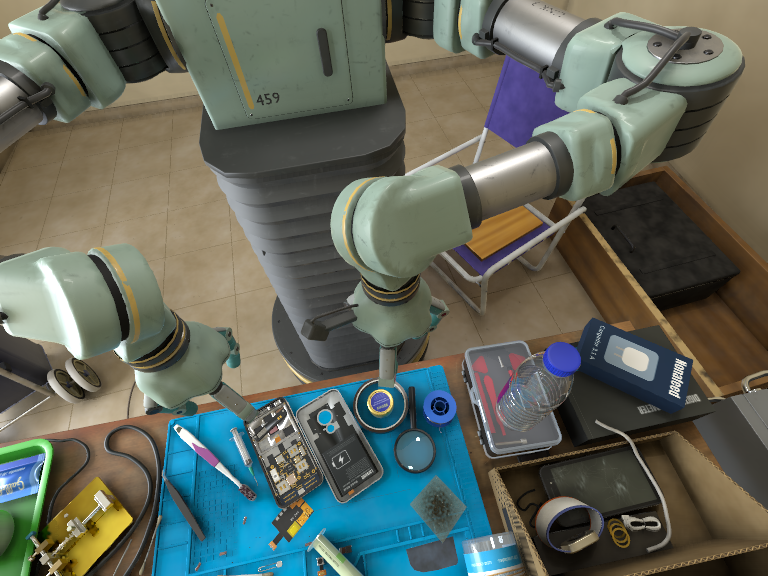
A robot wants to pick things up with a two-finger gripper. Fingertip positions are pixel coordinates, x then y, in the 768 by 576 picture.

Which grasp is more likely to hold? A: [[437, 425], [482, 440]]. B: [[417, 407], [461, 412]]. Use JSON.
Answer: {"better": "B", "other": "finger_hits_object"}

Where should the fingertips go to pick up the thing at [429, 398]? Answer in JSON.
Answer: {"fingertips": [[417, 403], [460, 417]]}

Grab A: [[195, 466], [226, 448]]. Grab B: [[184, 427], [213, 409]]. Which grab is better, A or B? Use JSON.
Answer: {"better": "A", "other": "finger_hits_object"}

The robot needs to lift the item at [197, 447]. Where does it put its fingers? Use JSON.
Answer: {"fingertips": [[200, 465], [217, 445]]}

